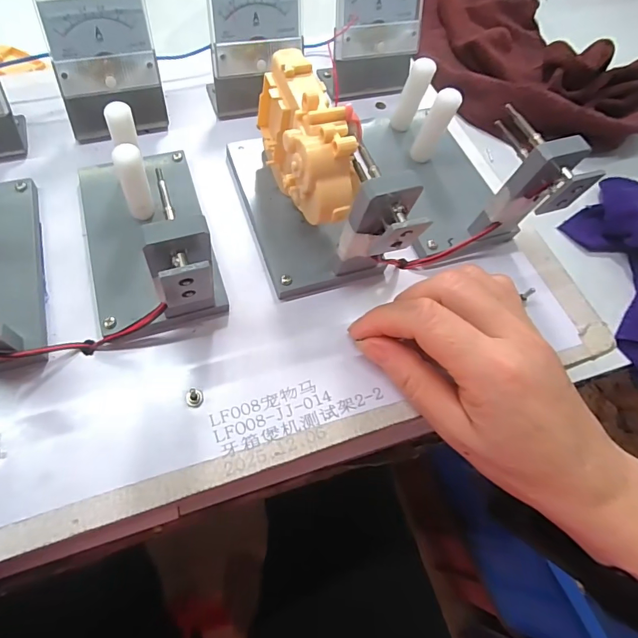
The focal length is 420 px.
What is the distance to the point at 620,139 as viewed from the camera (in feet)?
1.467

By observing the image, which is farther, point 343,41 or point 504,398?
point 343,41

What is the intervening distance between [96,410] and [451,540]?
801mm

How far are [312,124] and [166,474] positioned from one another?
7.25 inches

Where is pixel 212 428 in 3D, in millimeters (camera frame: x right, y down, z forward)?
(-55, 53, 216)

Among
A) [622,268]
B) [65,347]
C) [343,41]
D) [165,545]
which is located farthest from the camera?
[165,545]

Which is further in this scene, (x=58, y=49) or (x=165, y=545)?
(x=165, y=545)

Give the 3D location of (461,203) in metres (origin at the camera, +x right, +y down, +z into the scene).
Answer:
(0.092, -0.079, 0.290)

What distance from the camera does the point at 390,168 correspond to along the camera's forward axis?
29.5 centimetres

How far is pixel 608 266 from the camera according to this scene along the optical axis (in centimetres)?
39.8

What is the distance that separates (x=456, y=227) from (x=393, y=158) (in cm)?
6.7

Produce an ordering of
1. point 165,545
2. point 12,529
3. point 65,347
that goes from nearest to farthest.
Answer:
point 12,529 → point 65,347 → point 165,545

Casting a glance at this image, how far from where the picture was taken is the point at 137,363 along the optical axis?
0.725 feet

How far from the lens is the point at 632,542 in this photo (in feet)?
0.707

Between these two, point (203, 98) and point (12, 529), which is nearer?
point (12, 529)

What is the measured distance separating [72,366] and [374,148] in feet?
0.803

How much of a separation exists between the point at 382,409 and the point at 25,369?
187 mm

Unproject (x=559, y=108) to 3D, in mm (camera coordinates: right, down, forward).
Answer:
(220, -200, 409)

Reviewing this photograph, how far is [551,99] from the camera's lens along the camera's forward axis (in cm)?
40.9

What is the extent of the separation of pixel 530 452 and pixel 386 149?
21.0cm

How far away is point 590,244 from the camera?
39.8cm

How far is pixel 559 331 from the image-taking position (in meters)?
0.279

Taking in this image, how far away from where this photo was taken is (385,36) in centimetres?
30.3
